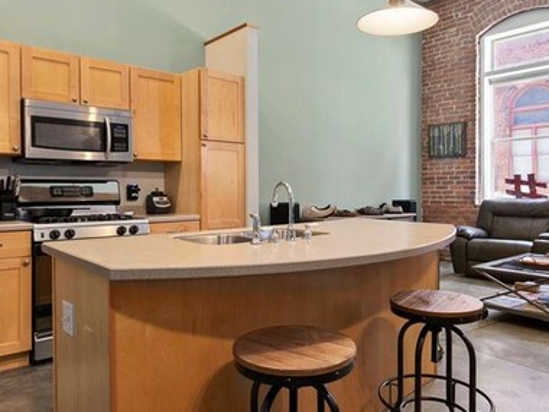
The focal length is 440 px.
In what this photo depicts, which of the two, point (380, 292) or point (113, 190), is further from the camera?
point (113, 190)

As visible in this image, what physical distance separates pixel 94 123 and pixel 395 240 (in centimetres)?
257

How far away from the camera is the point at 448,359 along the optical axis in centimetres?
205

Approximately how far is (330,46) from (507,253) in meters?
3.30

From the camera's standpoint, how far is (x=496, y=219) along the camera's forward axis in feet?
18.7

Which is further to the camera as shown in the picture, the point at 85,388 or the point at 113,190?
the point at 113,190

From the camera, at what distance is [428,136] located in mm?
6833

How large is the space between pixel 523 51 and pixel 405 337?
5189 mm

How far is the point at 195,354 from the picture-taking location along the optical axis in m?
1.60

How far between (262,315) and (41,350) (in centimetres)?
202

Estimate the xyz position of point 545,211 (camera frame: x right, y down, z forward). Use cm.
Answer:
(329, 7, 527)

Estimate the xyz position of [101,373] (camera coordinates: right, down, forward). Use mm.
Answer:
(-562, 547, 1482)

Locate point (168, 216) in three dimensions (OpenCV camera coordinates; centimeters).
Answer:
(-89, 8, 376)

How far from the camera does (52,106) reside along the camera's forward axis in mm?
3286

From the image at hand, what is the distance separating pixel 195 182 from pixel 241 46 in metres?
1.33

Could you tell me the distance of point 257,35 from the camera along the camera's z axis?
14.8 feet

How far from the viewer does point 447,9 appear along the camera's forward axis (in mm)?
6566

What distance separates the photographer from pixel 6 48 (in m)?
3.12

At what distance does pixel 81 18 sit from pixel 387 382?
3.61m

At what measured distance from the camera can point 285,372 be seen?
131 centimetres

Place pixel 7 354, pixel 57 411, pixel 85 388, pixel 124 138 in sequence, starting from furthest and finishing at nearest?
pixel 124 138 > pixel 7 354 > pixel 57 411 > pixel 85 388

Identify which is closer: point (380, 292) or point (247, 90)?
point (380, 292)

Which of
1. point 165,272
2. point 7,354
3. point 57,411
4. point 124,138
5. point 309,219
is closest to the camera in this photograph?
point 165,272
